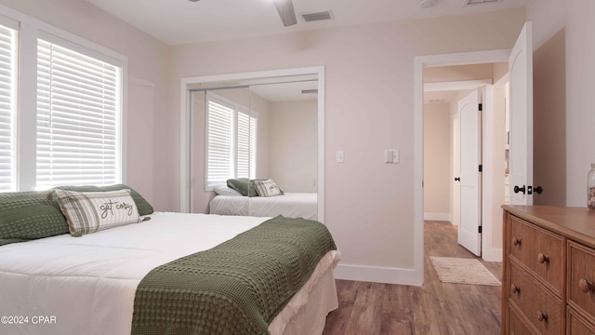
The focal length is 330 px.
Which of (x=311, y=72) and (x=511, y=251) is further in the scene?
(x=311, y=72)

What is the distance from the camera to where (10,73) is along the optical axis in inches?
87.4

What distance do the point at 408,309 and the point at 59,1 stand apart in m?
3.58

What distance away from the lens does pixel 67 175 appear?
2.61m

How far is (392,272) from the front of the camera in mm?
3096

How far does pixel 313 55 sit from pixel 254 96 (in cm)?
78

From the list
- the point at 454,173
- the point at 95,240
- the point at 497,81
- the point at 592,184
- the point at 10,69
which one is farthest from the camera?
the point at 454,173

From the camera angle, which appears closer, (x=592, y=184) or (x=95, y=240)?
(x=592, y=184)

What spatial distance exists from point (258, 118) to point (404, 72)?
1570mm

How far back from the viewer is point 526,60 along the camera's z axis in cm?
215

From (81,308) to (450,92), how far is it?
19.4ft

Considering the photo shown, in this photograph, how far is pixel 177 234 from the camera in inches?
79.7

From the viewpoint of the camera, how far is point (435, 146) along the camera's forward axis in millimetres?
6793

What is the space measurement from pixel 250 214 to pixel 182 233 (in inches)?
64.0

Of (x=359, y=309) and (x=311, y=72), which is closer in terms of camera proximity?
(x=359, y=309)

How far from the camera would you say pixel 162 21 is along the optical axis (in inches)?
125

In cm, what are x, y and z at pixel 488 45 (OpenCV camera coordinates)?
(169, -108, 291)

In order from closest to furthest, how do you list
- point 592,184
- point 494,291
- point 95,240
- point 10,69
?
point 592,184
point 95,240
point 10,69
point 494,291

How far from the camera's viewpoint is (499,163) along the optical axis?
385cm

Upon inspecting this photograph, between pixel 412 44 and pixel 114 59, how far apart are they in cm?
276

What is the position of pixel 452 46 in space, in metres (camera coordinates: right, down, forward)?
(1.40, -1.09, 2.98)

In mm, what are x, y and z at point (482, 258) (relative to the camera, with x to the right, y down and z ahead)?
(2196, 1073, 3895)

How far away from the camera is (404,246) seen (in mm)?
3086
